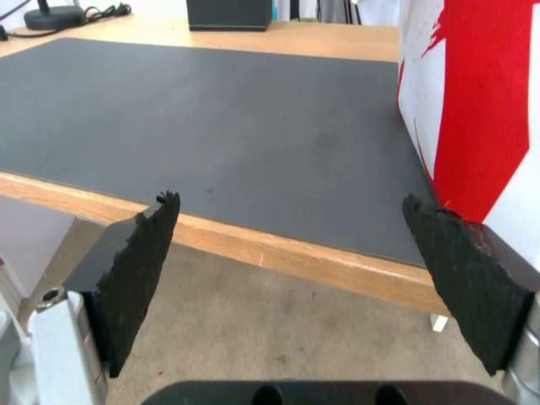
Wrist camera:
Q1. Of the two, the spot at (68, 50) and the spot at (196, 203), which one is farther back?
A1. the spot at (68, 50)

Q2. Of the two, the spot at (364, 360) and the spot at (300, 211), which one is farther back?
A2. the spot at (364, 360)

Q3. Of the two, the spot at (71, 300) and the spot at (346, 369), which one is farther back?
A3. the spot at (346, 369)

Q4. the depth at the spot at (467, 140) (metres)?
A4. 0.20 m

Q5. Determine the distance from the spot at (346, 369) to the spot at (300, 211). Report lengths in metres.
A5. 0.93 m

